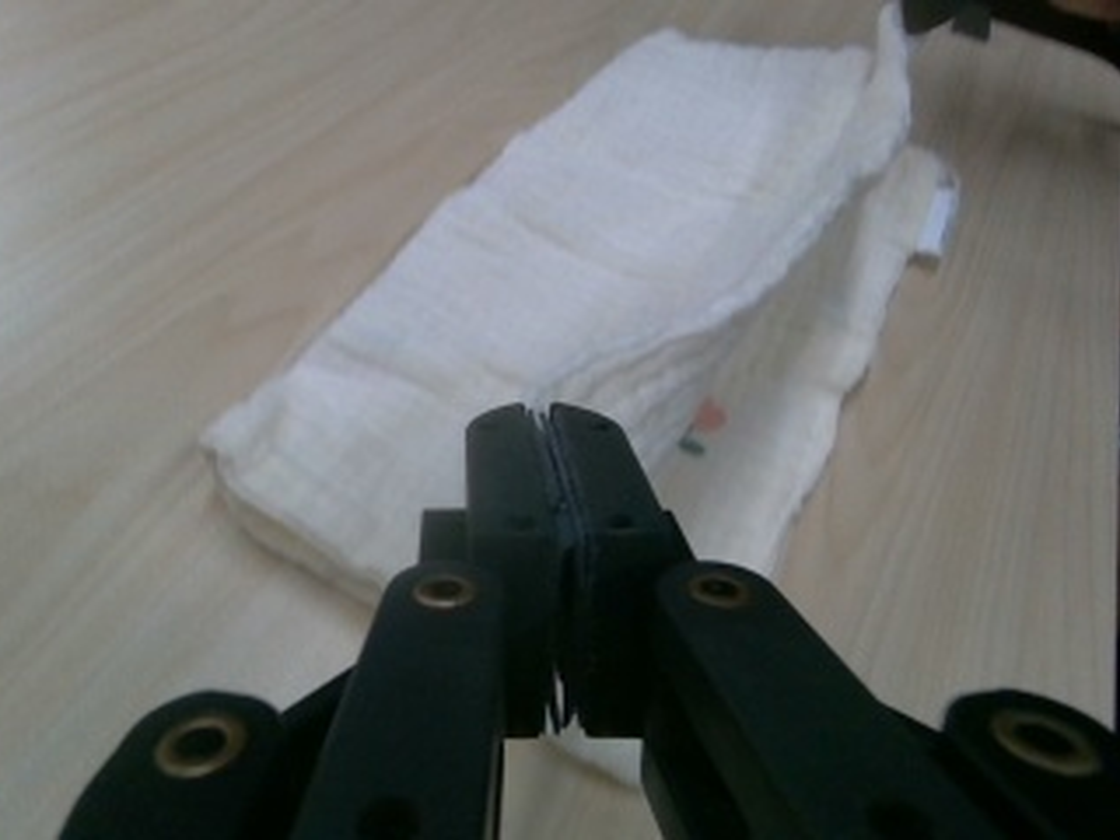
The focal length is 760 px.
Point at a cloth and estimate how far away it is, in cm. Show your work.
Position in the image: (628, 285)
Edges: (481, 177), (797, 504)
Span in pixels = sqrt((797 - 481)**2 + (504 - 177)**2) = 455 px
Actual span ~ 14.5 cm
Depth = focal length * actual span / span in pixels = 760 * 14.5 / 455 = 24.2 cm
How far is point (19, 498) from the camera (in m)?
0.180
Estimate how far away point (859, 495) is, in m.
0.214
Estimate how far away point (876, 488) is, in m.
0.216
